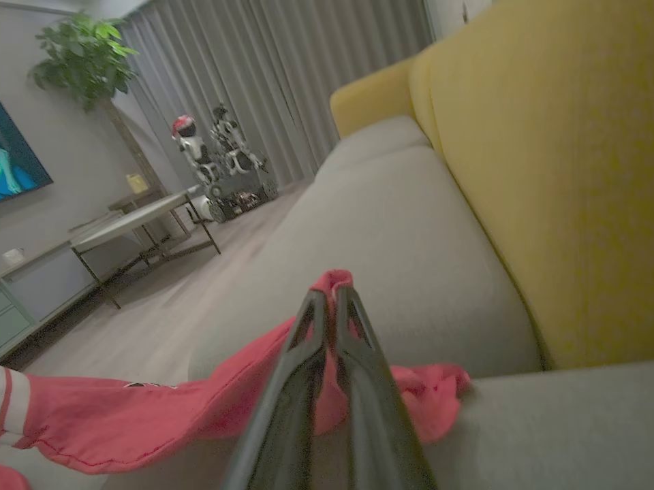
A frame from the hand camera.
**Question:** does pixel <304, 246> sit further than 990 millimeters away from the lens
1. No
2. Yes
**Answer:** 1.

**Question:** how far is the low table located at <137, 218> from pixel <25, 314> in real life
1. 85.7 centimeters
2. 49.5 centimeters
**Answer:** 1.

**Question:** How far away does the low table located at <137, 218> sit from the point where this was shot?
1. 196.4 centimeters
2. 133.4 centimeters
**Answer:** 1.

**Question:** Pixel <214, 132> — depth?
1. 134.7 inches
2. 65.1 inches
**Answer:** 1.

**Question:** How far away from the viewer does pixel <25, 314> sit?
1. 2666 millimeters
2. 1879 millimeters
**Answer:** 2.

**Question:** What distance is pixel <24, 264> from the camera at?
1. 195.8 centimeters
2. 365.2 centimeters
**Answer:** 1.

